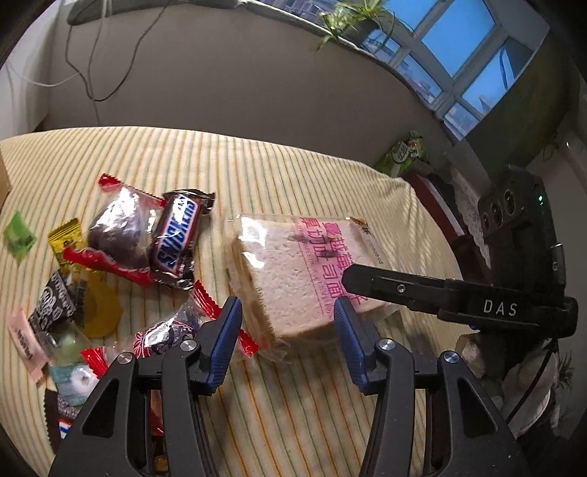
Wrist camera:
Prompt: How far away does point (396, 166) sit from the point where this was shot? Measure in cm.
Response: Point (396, 166) sits about 78.6 centimetres away.

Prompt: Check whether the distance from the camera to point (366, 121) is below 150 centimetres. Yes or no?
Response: Yes

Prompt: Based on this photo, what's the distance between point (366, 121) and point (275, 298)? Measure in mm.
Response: My estimate is 744 millimetres.

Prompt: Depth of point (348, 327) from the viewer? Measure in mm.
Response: Looks like 92 millimetres.

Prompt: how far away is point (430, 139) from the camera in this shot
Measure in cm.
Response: Looks like 78.7 centimetres.

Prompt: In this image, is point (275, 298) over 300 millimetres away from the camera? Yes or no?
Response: No

